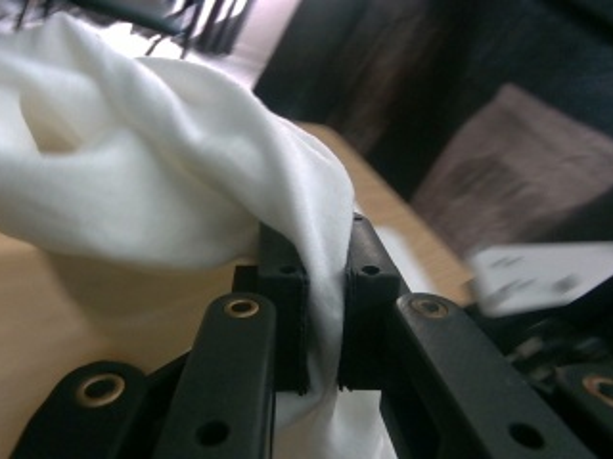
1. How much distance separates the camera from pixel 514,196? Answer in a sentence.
In camera coordinates, pixel 514,196 has a depth of 1.263 m.
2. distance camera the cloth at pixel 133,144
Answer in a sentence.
Seen from the camera, the cloth at pixel 133,144 lies at a depth of 0.094 m.
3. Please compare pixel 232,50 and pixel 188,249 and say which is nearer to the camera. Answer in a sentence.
Of pixel 232,50 and pixel 188,249, the one in front from the camera's view is pixel 188,249.
